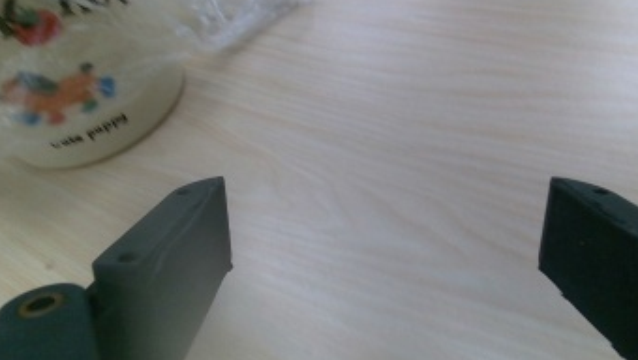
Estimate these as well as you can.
Question: Find the container and give the pixel.
Answer: column 72, row 79

Question: So how far is the point at column 406, row 351 from the point at column 623, row 55 in metres?
Answer: Close to 0.231 metres.

Question: Let me check the distance from the point at column 77, row 186 to the point at column 254, row 195. I need it in metres.
Answer: Somewhere around 0.121 metres.

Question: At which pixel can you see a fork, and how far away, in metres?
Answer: I can't spot any fork.

